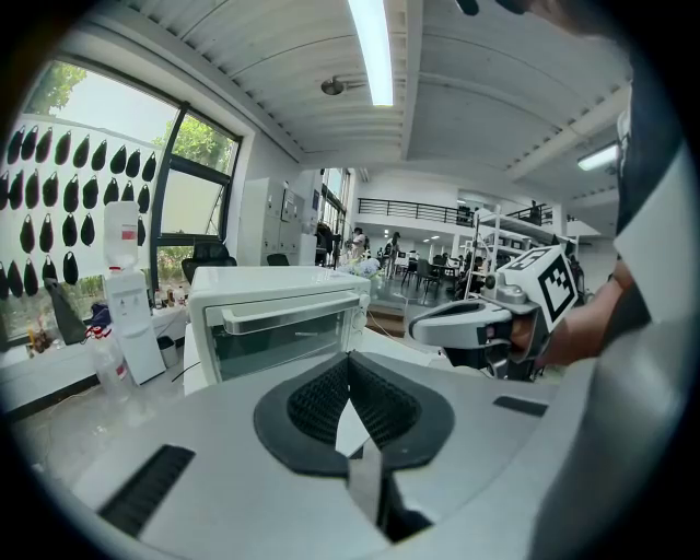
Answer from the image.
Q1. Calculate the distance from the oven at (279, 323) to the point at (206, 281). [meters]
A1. Somewhere around 0.169 m.

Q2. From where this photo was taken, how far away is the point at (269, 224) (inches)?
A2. 71.9 in.

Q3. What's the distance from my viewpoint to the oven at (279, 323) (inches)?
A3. 9.6 in from the camera.

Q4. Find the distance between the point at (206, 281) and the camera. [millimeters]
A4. That's 252 mm.

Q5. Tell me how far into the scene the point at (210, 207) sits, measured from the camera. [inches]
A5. Roughly 67.1 in.

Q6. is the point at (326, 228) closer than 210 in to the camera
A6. Yes.

